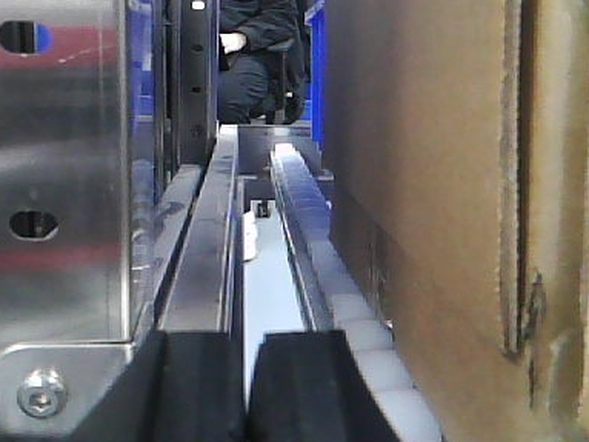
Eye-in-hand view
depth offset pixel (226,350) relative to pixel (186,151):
-69.9 cm
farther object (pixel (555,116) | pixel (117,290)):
Pixel (117,290)
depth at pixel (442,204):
24.9 cm
